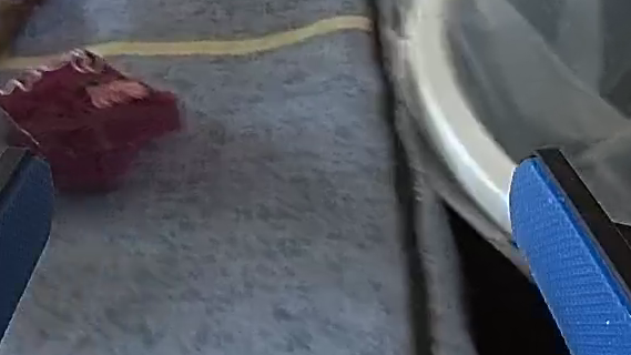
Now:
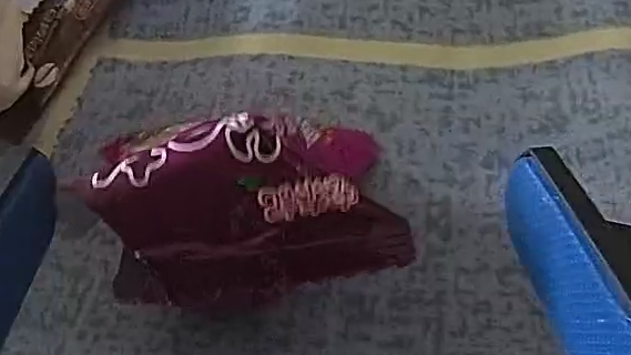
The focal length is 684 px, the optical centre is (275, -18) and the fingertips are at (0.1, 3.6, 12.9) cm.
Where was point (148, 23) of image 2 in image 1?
[33, 46]
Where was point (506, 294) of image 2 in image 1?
[258, 171]
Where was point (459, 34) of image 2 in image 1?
[237, 33]
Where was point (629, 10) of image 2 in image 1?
[353, 5]
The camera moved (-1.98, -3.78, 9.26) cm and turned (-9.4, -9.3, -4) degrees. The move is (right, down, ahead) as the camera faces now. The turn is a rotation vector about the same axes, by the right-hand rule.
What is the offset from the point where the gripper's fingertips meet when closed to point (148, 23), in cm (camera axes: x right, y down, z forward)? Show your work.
Same point in image 1: (33, 46)
Lens distortion: small
Corrected for the turn = (33, 46) rotated by (9.4, 9.3, 4) degrees = (152, -80)
Disparity in y = -80 − 23 = -103 px
Pixels from centre = -80 − (-18) = -62 px
Depth = (focal length × move down − pixels from centre × move ahead) / disparity = (684 × (-3.78) − (-62) × 9.26) / (-103) = (-2585.52 − (-574.12)) / (-103) = -2011.4 / (-103) = 19.5 cm
Right of the camera = (x − centre x) × depth / focal length = (148 − 275) × 19.5 / 684 = -3.6 cm
Down from the camera = (y − centre y) × depth / focal length = (23 − (-18)) × 19.5 / 684 = 1.2 cm
Offset = (right, down, depth) − fingertips = (-3.6, 1.2, 19.5) − (0.1, 3.6, 12.9) = (-3.7, -2.4, 6.6) cm
Between the fingers? no
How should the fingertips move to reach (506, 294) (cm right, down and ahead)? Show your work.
Same point in image 1: (258, 171)
Lens distortion: too large to triangulate
Depth ≈ 12.2 cm
Right of the camera ≈ 4.6 cm
Down from the camera ≈ 6.3 cm
Offset = (right, down, depth) − fingertips = (4.6, 6.3, 12.2) − (0.1, 3.6, 12.9) = (4.5, 2.7, -0.7) cm
Between the fingers? no
